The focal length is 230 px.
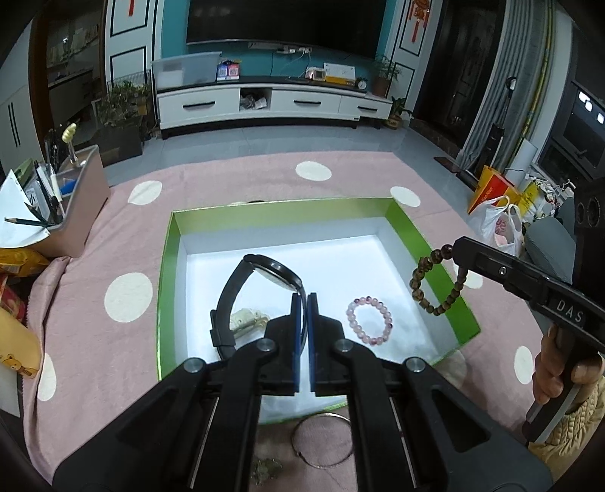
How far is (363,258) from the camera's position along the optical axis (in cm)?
30.4

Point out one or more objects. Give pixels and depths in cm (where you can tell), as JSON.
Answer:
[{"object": "pale bracelet", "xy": [246, 320]}, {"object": "pink bead bracelet", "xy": [369, 320]}, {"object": "silver bangle", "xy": [321, 441]}, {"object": "small trinket", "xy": [267, 469]}, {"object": "black watch", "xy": [275, 267], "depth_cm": 12.4}, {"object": "green box", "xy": [172, 242], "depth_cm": 20.6}]

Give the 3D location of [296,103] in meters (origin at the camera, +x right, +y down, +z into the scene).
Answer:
(-0.045, -1.059, 1.579)

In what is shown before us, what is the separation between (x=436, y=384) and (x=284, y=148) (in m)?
1.554

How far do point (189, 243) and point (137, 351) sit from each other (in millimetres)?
139

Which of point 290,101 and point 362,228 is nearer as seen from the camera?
point 362,228

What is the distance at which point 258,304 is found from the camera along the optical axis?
0.240m

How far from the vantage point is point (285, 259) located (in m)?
0.286

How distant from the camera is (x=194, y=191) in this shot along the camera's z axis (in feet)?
1.158

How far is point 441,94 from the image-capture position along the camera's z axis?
6.751 ft

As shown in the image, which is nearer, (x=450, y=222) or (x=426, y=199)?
(x=450, y=222)

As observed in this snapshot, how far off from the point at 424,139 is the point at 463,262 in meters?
2.783

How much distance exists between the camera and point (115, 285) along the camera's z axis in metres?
0.216

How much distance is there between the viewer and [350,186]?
42.9 cm

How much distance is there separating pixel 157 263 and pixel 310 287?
0.195 metres

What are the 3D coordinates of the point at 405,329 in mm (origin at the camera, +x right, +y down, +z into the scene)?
(120, 105, 238)

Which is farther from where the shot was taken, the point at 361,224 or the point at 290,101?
the point at 290,101

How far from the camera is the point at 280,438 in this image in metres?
0.149
